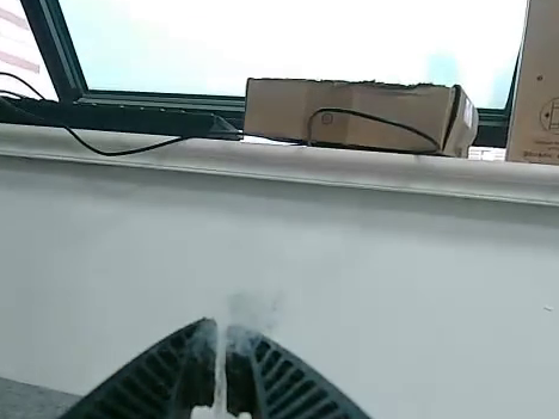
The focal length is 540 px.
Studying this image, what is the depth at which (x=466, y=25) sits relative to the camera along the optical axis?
627 mm

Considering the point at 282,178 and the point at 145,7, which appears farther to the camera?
the point at 145,7

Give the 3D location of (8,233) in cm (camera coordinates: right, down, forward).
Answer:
(-27.9, 2.5, 54.7)

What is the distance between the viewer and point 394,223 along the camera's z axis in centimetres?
44.6

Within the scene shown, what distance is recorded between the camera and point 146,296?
1.678 ft

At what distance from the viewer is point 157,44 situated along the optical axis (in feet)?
2.378

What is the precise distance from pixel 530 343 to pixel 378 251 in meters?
0.135

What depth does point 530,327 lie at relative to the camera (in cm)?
42.3

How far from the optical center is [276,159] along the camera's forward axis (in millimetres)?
454

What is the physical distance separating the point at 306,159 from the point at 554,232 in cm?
19.6

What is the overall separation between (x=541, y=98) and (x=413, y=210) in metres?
0.134

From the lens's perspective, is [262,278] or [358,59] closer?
[262,278]

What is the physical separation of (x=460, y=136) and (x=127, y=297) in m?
0.338

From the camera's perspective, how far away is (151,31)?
2.378 ft

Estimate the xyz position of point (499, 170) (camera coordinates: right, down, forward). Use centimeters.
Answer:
(16.2, -2.9, 40.6)

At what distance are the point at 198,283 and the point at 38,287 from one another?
0.178 meters

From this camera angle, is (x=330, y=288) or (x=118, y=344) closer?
(x=330, y=288)

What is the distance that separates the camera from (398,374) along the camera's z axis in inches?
17.81

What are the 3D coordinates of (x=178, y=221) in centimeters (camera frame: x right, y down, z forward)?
(-9.4, 1.1, 49.7)

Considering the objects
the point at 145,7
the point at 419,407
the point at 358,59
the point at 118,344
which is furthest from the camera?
the point at 145,7

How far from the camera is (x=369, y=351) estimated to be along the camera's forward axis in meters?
0.458

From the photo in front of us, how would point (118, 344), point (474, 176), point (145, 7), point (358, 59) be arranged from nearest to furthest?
point (474, 176) → point (118, 344) → point (358, 59) → point (145, 7)

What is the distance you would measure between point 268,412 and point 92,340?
48.1 cm
